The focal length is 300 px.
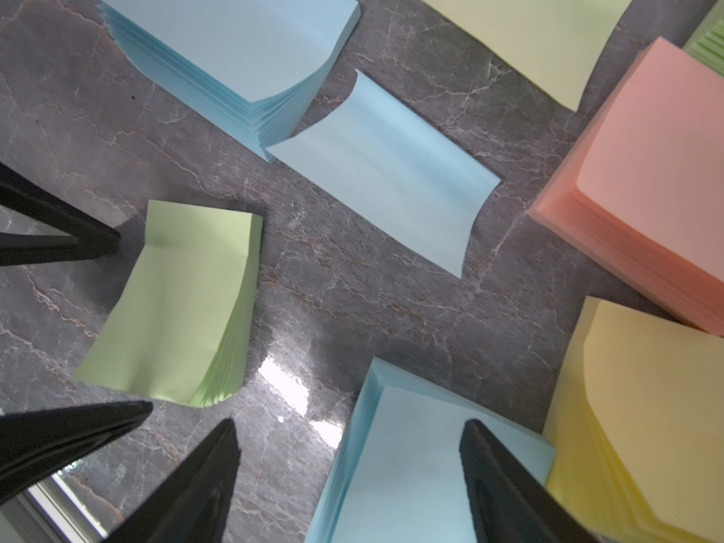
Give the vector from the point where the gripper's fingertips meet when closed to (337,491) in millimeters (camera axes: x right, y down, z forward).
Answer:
(-5, 29, 21)

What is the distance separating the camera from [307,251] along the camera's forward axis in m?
0.145

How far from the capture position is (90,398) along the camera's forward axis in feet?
0.496

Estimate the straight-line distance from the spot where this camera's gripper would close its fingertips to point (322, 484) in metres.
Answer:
0.066

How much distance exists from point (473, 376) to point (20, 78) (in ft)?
0.909

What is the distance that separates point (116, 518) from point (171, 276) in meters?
0.118

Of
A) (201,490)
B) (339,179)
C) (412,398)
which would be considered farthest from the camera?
(339,179)

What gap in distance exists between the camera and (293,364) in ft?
0.474

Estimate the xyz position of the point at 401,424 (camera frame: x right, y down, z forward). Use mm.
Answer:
(15, 54, 118)

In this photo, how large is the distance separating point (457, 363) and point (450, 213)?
0.062 meters

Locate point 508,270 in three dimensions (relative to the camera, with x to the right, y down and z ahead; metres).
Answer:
(0.065, -0.001, 0.139)

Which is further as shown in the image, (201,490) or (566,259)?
(566,259)

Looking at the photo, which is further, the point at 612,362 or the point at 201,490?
the point at 612,362

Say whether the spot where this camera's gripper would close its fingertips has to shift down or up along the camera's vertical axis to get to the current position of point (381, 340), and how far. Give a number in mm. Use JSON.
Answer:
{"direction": "up", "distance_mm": 19}

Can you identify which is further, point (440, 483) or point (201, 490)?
point (440, 483)

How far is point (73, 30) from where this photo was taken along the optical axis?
154 mm

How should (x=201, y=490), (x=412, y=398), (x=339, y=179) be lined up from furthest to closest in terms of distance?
(x=339, y=179) > (x=412, y=398) > (x=201, y=490)

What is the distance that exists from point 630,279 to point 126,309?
0.216m

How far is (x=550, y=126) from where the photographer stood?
5.47 inches

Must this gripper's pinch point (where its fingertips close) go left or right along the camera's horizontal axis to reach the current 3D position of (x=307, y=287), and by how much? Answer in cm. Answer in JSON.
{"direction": "left", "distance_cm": 2.2}

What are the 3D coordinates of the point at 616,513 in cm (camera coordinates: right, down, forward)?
(7.3, 6.5, 9.3)

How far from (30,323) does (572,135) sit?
280mm

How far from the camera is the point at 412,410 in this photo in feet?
0.390

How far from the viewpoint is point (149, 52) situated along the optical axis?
121 millimetres

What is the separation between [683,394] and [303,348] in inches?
6.03

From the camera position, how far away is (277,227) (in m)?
0.146

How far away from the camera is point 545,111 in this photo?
139mm
